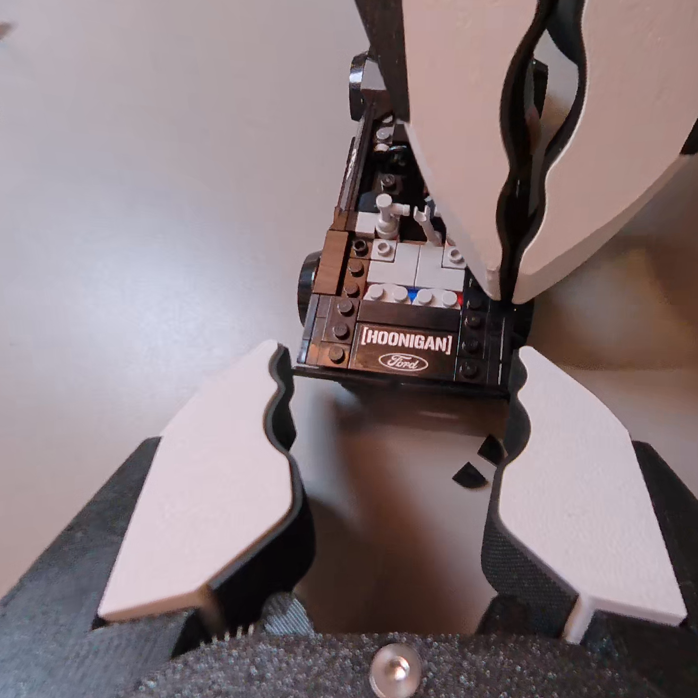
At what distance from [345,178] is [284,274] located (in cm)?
4.5

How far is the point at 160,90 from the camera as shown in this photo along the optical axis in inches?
9.39

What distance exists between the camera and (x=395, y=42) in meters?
0.09

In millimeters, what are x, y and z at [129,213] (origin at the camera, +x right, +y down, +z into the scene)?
(-94, -58, 209)

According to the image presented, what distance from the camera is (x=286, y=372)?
124 mm

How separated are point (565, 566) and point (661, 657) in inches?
0.59

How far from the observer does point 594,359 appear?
14.3 centimetres

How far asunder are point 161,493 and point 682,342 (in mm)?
167

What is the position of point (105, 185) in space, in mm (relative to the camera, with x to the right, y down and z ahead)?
(-107, -73, 218)

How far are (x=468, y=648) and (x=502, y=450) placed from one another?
9.6cm

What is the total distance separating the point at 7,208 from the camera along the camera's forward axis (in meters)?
0.22

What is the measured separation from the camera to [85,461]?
164 millimetres

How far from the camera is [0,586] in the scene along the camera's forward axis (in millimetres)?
151

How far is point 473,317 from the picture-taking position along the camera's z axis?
12.9 cm

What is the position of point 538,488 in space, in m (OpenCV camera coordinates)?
(0.035, 0.026, 0.072)

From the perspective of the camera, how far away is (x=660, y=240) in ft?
0.51
